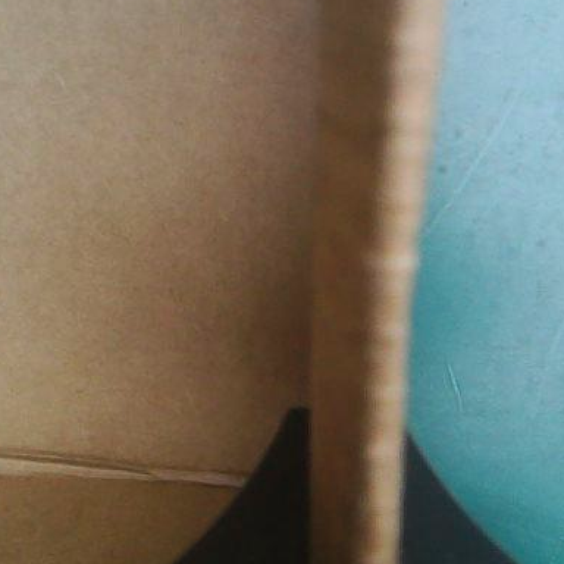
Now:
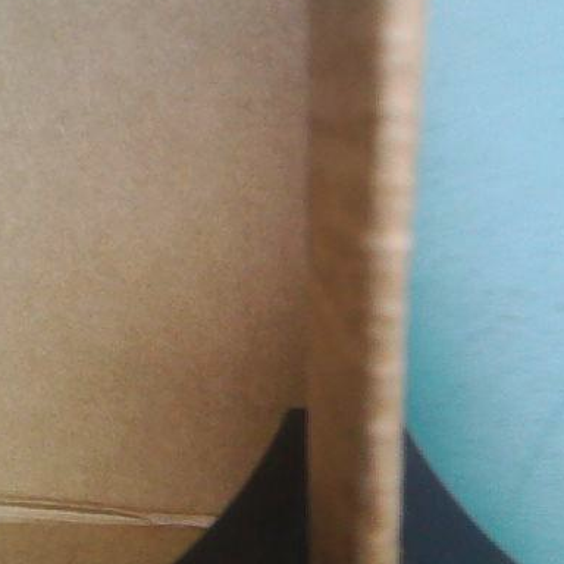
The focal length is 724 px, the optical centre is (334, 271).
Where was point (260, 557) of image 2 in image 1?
on the gripper
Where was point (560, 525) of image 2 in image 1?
out of view
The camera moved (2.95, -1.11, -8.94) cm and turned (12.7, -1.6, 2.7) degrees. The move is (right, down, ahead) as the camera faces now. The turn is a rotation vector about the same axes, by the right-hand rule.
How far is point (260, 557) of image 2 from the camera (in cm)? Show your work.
Match in image 1: it moves with the camera, so can't triangulate
Depth ≈ 7.6 cm
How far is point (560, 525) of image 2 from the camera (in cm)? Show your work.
Match in image 1: out of view, so can't triangulate
Depth ≈ 27.1 cm
